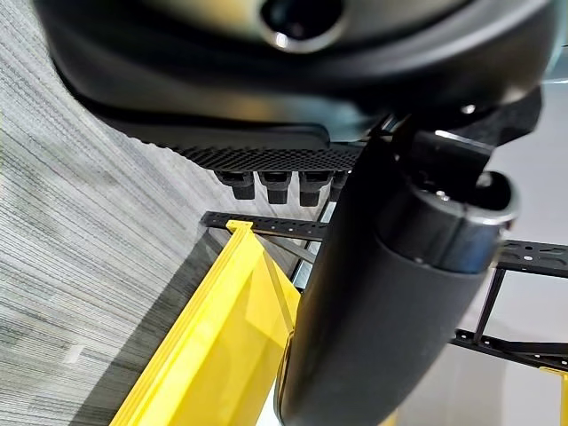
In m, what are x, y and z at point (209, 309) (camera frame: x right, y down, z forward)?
(-0.207, 0.202, 0.633)

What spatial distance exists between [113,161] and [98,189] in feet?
0.227

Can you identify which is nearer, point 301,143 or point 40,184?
point 301,143

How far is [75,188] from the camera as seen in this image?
22.02 inches

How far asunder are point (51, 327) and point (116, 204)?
0.957ft

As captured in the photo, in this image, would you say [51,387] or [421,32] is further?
[51,387]

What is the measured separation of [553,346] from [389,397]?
84.3cm

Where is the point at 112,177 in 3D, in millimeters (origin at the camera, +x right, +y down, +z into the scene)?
(-420, -108, 610)

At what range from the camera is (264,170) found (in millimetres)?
102

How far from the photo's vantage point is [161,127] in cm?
6.2

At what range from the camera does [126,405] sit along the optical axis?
535mm

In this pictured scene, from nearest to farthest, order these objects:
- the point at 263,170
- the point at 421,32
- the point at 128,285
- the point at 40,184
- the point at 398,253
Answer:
the point at 421,32 < the point at 398,253 < the point at 263,170 < the point at 40,184 < the point at 128,285

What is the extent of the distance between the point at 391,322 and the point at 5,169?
686mm

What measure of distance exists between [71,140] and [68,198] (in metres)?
0.118

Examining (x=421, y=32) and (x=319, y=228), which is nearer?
(x=421, y=32)

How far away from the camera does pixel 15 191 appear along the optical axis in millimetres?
485

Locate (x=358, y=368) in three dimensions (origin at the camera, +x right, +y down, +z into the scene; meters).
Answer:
(0.019, 0.044, 0.082)

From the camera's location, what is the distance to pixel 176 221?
76.0 centimetres

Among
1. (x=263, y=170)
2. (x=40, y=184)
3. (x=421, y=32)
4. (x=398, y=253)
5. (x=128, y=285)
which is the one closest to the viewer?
(x=421, y=32)

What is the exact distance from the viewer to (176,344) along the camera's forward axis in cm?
58.0

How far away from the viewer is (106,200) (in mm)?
609

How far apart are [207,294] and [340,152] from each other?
2.030 ft

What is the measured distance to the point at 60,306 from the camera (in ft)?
1.874
